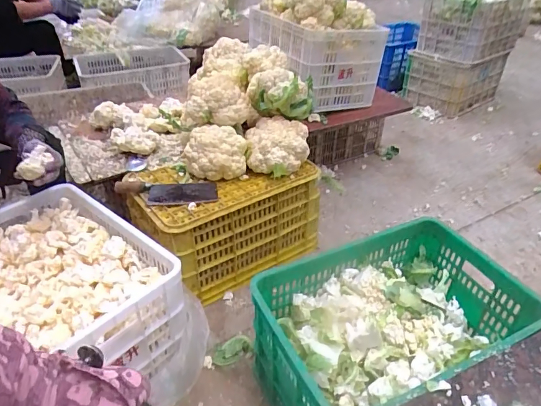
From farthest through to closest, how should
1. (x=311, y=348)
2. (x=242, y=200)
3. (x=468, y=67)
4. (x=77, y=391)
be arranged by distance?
(x=468, y=67), (x=242, y=200), (x=311, y=348), (x=77, y=391)

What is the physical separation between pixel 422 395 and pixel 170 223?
661 millimetres

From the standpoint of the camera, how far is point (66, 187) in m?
1.139

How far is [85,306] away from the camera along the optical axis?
856 mm

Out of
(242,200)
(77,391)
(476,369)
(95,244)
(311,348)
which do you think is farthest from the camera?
(242,200)

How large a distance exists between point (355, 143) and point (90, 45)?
1477mm

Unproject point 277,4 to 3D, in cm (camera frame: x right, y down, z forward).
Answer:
(2.8, -83.7, 176.6)

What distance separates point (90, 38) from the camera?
7.528ft

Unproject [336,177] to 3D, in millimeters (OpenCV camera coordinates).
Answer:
(279, -106, 1766)

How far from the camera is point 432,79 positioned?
7.765 feet

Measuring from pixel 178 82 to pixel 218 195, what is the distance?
110.3 cm

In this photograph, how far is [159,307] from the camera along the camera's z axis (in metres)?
0.888

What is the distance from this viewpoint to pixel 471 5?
2.052 metres

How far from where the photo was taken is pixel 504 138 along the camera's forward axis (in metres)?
2.165

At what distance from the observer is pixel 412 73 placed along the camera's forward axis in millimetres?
2415

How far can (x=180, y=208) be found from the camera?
1.067m

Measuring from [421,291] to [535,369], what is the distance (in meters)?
0.334

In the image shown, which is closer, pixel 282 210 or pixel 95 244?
pixel 95 244

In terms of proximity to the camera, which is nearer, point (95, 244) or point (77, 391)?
point (77, 391)

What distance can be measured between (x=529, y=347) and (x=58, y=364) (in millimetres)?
770

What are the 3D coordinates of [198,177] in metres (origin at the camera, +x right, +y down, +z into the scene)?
(-0.205, -0.071, 1.185)

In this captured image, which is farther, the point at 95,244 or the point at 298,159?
the point at 298,159

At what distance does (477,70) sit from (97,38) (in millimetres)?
2062
